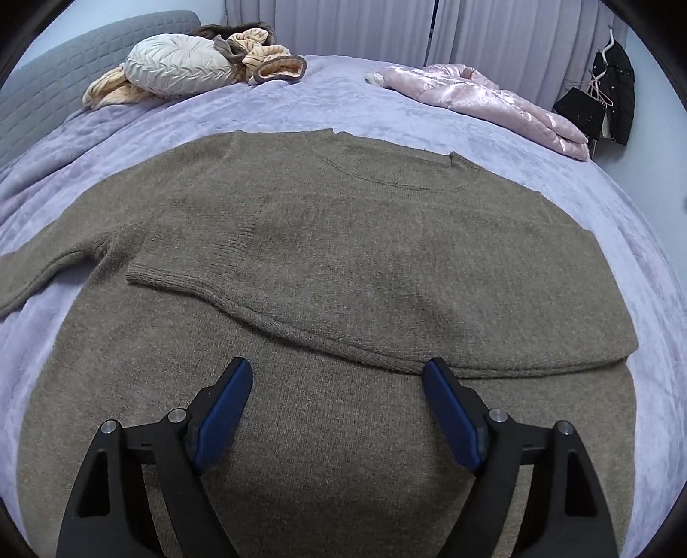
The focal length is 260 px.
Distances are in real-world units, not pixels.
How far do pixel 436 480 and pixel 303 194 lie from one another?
0.602ft

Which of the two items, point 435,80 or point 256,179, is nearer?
point 256,179

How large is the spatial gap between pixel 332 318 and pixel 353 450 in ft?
0.185

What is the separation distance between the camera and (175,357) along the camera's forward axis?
104 millimetres

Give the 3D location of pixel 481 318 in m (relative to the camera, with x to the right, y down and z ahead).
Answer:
(0.072, 0.013, 0.117)

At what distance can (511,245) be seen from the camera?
0.159 metres

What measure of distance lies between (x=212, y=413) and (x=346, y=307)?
0.072m

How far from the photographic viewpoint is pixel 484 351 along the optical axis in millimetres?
106

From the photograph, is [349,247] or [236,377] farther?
[349,247]

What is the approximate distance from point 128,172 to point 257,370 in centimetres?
25.7

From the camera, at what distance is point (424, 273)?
135mm

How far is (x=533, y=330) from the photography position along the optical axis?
115mm

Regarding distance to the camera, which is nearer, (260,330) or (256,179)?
(260,330)

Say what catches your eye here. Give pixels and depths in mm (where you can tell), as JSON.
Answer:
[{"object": "shiny pink jacket", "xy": [486, 96], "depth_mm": 388}, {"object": "cream round pleated cushion", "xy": [175, 65]}, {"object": "grey headboard", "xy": [47, 86]}, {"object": "olive-brown knit sweater", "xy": [344, 265], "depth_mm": 137}, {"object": "lilac fleece blanket", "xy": [300, 111], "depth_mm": 313}]

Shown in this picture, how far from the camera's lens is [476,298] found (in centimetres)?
12.6

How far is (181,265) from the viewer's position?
0.423ft

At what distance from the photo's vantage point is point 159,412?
8.7cm

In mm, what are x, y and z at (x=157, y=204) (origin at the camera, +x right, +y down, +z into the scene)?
(-139, -68, 161)
